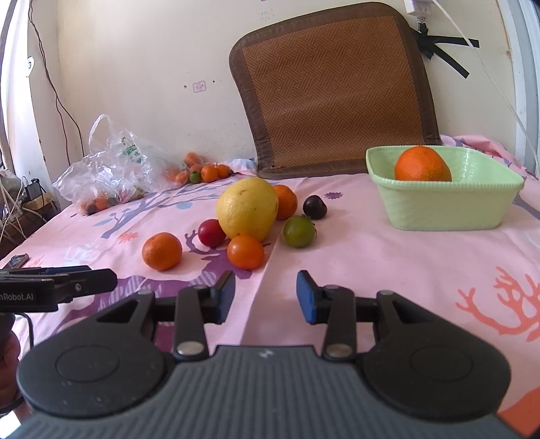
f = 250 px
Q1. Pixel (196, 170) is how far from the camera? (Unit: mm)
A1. 565 mm

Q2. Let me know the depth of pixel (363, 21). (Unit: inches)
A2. 13.6 in

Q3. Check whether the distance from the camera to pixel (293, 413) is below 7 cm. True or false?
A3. true

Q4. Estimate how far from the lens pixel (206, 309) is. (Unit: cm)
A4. 9.2 cm

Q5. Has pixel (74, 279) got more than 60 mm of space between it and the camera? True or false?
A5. true

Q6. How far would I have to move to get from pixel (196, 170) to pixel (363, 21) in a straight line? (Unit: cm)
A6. 48.8 cm

